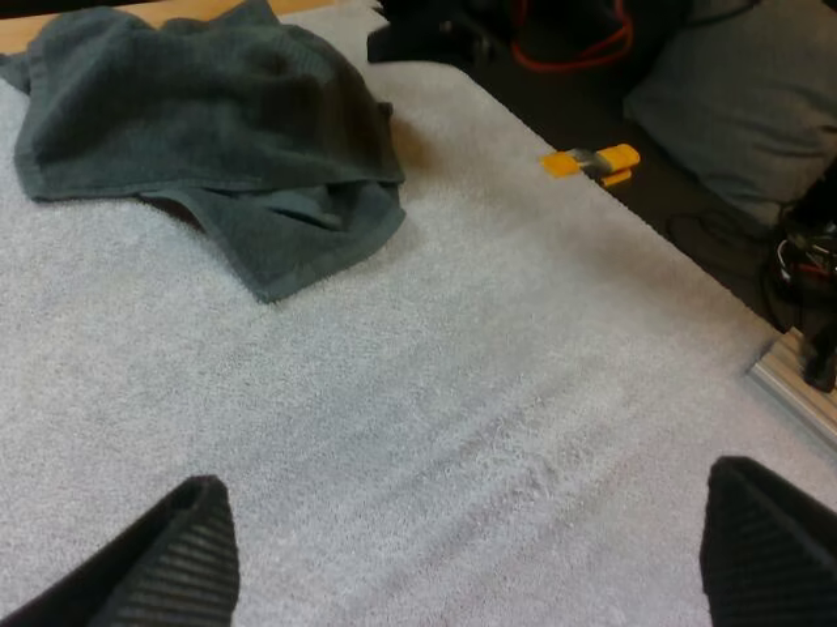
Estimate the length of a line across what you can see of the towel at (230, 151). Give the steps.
True size ~ 27.5 cm
Edge pixels: (15, 163), (391, 143)
Apparent size = sqrt((391 - 15)**2 + (163 - 143)**2) = 377 px
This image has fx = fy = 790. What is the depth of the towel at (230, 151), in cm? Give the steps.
Depth = focal length * true size / apparent size = 790 * 27.5 / 377 = 57.6 cm
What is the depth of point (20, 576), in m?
0.363
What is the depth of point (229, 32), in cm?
62.9
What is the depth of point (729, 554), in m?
0.094
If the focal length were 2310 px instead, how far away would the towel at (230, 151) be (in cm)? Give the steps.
Depth = focal length * true size / apparent size = 2310 * 27.5 / 377 = 168.5 cm
